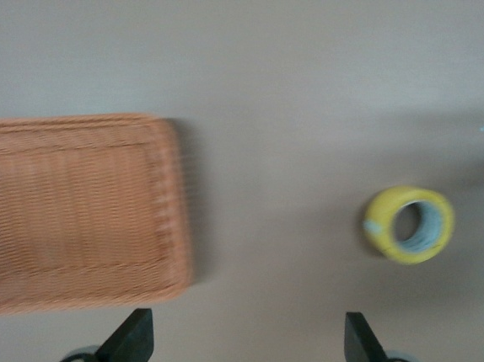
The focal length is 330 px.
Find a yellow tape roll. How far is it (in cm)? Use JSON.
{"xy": [432, 233], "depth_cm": 48.4}
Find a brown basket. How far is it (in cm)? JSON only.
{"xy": [94, 231], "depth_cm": 46.7}
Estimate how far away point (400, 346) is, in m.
0.556
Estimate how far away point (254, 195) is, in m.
0.481
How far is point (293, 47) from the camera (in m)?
0.445
